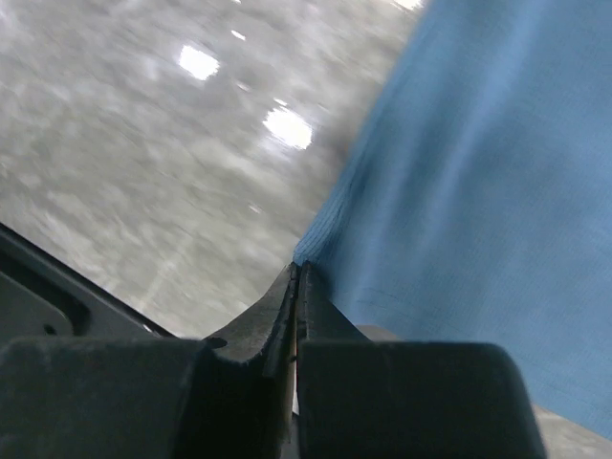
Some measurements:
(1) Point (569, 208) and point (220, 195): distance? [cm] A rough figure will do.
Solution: As the crow flies, point (569, 208) to point (220, 195) is 12 centimeters.
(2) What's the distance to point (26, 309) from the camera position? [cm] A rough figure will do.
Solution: Point (26, 309) has a depth from the camera of 18 centimeters.
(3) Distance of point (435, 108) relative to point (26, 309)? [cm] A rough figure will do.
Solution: The distance from point (26, 309) to point (435, 108) is 20 centimeters.
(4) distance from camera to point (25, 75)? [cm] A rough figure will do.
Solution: Seen from the camera, point (25, 75) lies at a depth of 14 centimeters.
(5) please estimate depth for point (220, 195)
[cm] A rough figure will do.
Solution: Point (220, 195) is at a depth of 15 centimeters.
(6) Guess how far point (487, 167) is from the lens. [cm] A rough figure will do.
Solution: Looking through the camera, point (487, 167) is about 12 centimeters away.
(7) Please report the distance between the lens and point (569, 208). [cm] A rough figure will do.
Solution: Along the camera's viewing axis, point (569, 208) is 12 centimeters out.
